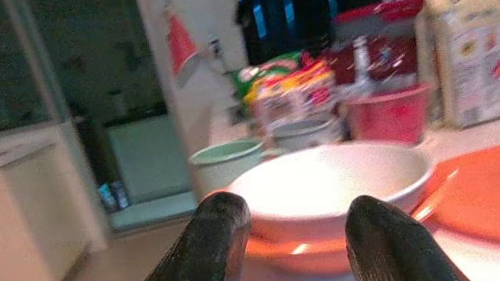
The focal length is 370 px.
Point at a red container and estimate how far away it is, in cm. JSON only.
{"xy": [392, 115], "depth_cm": 51.7}
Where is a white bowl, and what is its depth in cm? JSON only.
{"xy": [298, 195], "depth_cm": 35.2}
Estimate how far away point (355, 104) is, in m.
0.540
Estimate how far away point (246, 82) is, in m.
0.667
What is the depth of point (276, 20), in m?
0.730
